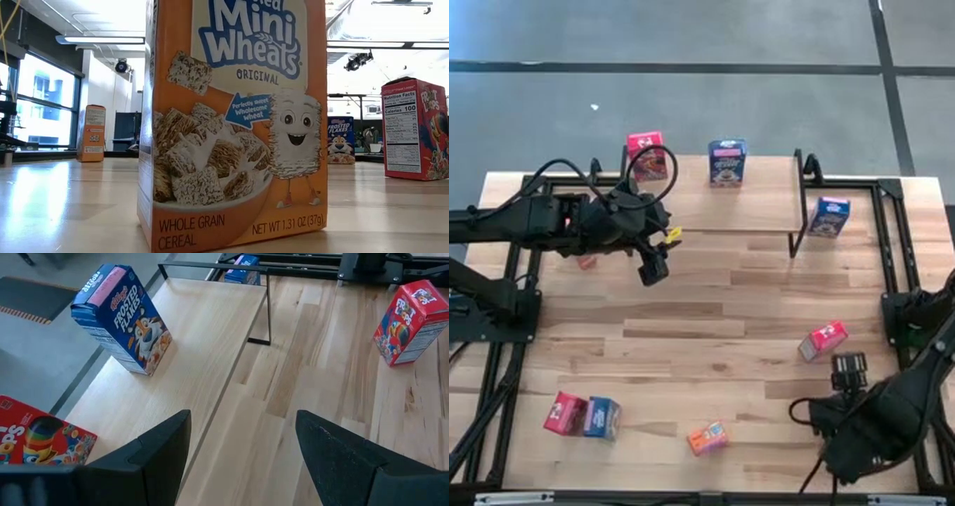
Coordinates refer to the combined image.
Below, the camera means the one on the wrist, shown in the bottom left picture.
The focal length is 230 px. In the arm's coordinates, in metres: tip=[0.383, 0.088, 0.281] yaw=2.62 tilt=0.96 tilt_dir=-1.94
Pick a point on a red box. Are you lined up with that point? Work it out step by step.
Red box: at (38, 439)
Going straight down, the gripper lands at: (273, 497)
Gap right in the picture ≈ -0.210 m
Gap up in the picture ≈ 0.029 m
Picture right, in the arm's axes = (cos(yaw), sin(yaw)) = (cos(2.62), sin(2.62)) = (-0.867, 0.498)
Picture up, in the arm's axes = (-sin(yaw), cos(yaw)) = (-0.498, -0.867)
Move = gap right * picture right + gap up * picture up = -0.210 * (-0.867, 0.498) + 0.029 * (-0.498, -0.867) = (0.168, -0.130) m
Target = tip + move = (0.383, 0.088) + (0.168, -0.130) = (0.551, -0.042) m
Distance to move = sqrt(0.168^2 + (-0.130)^2) = 0.212 m
Lined up (within 0.02 m)? 0.212 >= 0.02, so no
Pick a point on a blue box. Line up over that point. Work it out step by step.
Blue box: at (126, 320)
Going straight down, the gripper lands at: (273, 497)
Gap right in the picture ≈ -0.134 m
Gap up in the picture ≈ 0.153 m
Picture right, in the arm's axes = (cos(yaw), sin(yaw)) = (cos(2.62), sin(2.62)) = (-0.867, 0.498)
Picture up, in the arm's axes = (-sin(yaw), cos(yaw)) = (-0.498, -0.867)
Move = gap right * picture right + gap up * picture up = -0.134 * (-0.867, 0.498) + 0.153 * (-0.498, -0.867) = (0.040, -0.199) m
Target = tip + move = (0.383, 0.088) + (0.040, -0.199) = (0.423, -0.111) m
Distance to move = sqrt(0.040^2 + (-0.199)^2) = 0.203 m
Lined up to begin with (within 0.02 m)? 0.203 >= 0.02, so no
